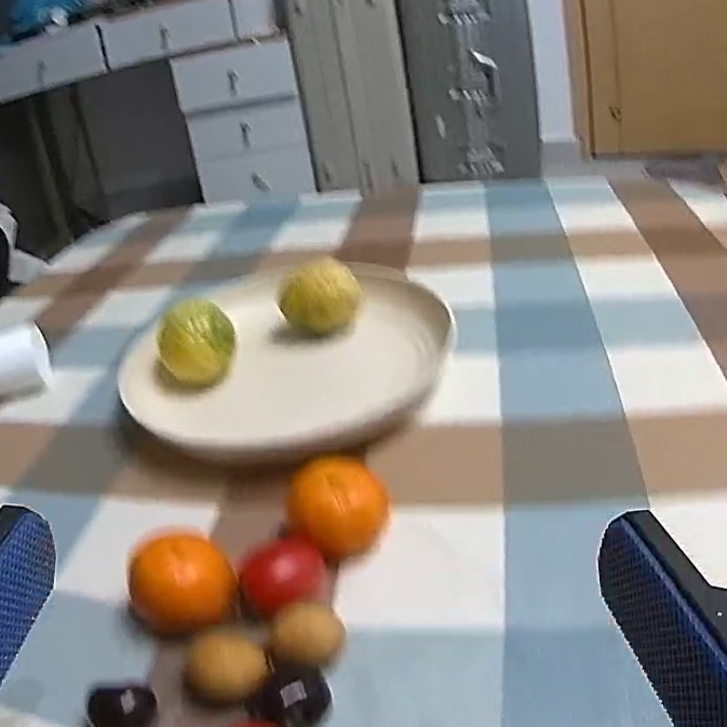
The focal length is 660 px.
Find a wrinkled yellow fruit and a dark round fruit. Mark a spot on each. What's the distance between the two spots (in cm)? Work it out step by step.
Wrinkled yellow fruit: at (323, 296), depth ≈ 40.7 cm
Dark round fruit: at (119, 711), depth ≈ 18.9 cm
Difference in the image plane ≈ 16.4 cm
Depth difference = 40.7 − 18.9 = 21.8 cm
Total distance = √(difference in the image plane² + depth difference²) = √(16.4² + 21.8²) = 27.3 cm
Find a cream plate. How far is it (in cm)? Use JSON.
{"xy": [293, 394], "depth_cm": 37.7}
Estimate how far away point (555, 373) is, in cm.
35.6
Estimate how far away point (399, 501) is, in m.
0.29
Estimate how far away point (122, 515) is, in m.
0.31
